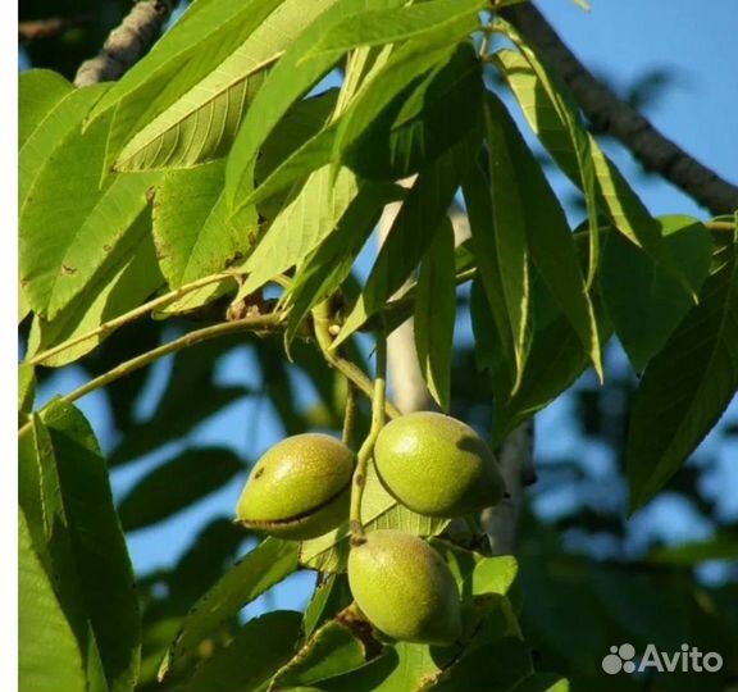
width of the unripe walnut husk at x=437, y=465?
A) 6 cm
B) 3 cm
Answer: B
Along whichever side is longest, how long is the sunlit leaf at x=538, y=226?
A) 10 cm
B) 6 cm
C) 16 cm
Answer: A
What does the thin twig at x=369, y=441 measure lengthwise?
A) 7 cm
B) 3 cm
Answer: A
